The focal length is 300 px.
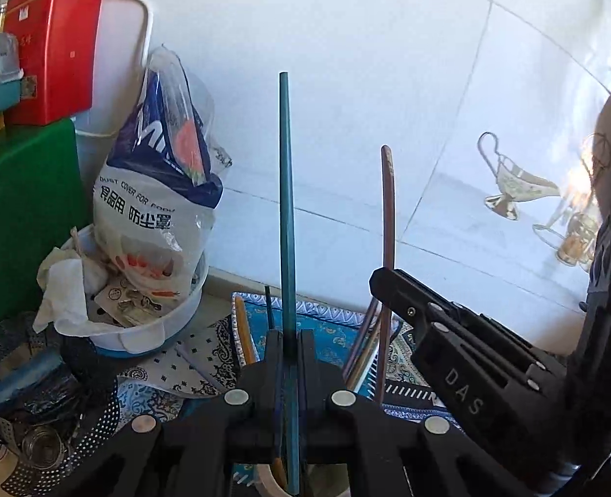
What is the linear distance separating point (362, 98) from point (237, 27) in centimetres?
14.1

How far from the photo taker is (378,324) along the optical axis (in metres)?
0.219

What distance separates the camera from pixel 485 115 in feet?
0.770

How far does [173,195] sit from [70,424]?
0.247m

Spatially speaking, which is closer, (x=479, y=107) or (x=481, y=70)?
(x=481, y=70)

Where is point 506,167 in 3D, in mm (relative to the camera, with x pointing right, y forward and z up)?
(213, 257, 87)

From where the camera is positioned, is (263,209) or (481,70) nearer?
(481,70)

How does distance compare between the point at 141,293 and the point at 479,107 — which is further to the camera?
the point at 141,293

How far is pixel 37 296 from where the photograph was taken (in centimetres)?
25.0

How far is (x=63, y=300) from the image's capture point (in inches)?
8.41

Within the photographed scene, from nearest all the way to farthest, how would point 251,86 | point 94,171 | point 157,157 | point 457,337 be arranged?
point 457,337
point 157,157
point 251,86
point 94,171

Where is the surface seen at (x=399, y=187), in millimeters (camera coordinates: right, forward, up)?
(98, 298, 64)

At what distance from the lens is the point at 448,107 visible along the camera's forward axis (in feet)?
0.790

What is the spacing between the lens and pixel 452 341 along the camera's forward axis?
95 mm

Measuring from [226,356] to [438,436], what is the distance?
318mm

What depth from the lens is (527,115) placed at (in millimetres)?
220

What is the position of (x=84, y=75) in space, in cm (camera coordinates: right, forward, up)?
(-26.4, 24.5, 21.7)

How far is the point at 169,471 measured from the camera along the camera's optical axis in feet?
0.187

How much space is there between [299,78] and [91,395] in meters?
0.366

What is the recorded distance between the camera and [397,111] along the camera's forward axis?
255 millimetres

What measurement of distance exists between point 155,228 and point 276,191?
0.456 ft

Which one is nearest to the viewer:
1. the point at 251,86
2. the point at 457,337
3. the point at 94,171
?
the point at 457,337

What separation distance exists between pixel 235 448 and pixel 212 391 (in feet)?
0.897
